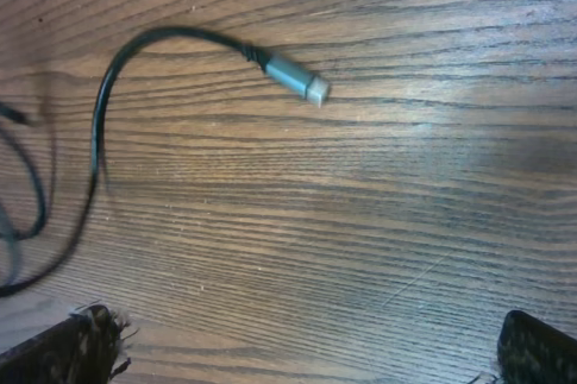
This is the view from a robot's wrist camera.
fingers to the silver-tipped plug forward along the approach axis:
4.1 in
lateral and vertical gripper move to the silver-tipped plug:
0.5 in to the left, 1.9 in up
